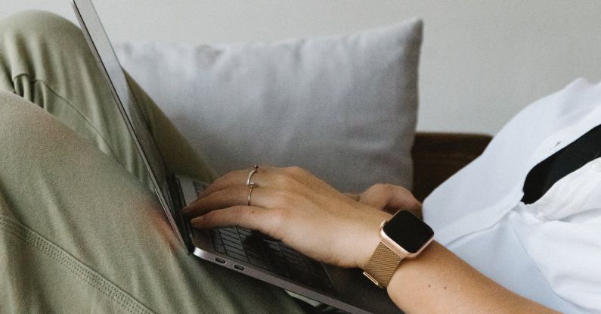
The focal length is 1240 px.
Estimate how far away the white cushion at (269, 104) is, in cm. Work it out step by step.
Opposite edges: (119, 60), (423, 35)
Real size: about 35.2 cm
Size in the image = sqrt((423 - 119)^2 + (60 - 35)^2) = 305 px
Distance = focal length * real size / size in the image = 1240 * 35.2 / 305 = 143.1 cm
